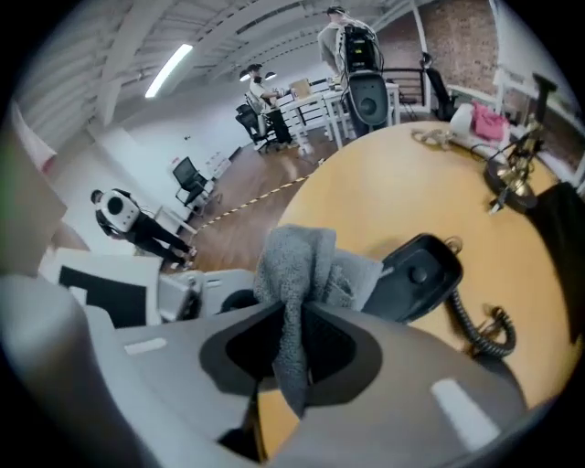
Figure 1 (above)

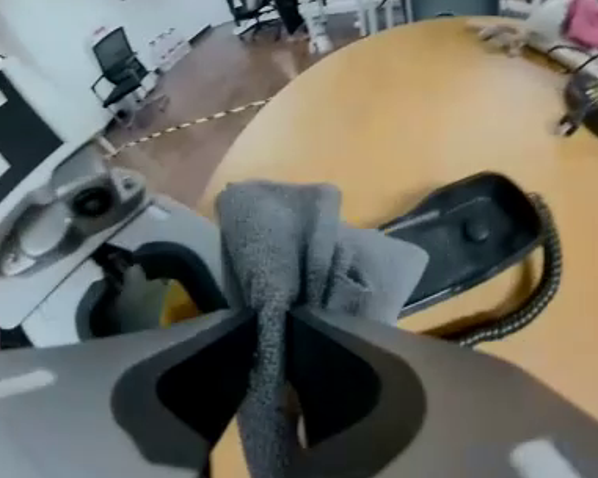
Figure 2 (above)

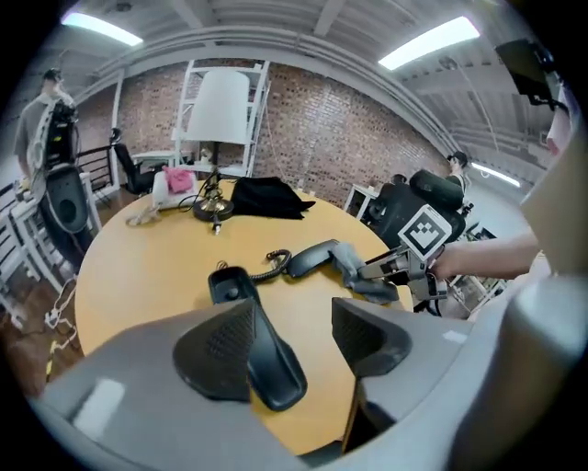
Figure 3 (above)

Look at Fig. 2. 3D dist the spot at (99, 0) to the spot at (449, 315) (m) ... 4.04
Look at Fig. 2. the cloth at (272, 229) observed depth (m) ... 0.12
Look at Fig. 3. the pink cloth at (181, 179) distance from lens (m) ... 0.40
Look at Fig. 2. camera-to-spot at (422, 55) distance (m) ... 0.27
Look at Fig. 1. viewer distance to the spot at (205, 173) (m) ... 2.99
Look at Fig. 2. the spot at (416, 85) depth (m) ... 0.25
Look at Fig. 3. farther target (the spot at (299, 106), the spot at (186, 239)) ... spot at (299, 106)
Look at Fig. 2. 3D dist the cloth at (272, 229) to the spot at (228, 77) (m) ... 2.70
